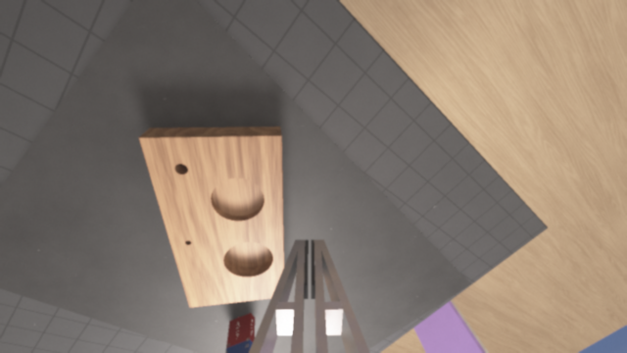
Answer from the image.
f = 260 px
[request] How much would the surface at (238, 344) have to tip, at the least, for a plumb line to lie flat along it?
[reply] 0 deg
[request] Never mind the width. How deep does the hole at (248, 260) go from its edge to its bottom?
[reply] 14 mm
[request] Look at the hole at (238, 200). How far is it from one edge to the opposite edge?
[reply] 47 mm
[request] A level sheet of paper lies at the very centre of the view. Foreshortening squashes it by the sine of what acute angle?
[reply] 59 deg
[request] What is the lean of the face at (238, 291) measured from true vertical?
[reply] 90 deg
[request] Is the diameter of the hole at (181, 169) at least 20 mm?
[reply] No
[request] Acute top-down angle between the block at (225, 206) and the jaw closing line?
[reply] 88 deg
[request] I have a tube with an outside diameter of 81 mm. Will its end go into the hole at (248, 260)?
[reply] No
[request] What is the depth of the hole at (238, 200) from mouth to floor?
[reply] 8 mm
